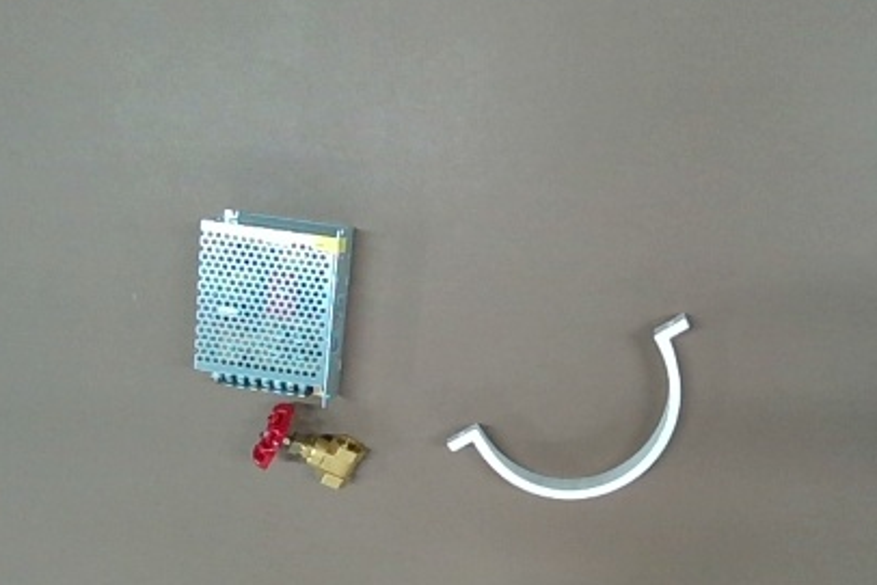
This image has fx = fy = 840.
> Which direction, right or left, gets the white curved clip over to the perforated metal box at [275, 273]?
left
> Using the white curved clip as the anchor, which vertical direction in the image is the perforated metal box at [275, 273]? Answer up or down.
up
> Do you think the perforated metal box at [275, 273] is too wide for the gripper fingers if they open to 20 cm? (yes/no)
No.
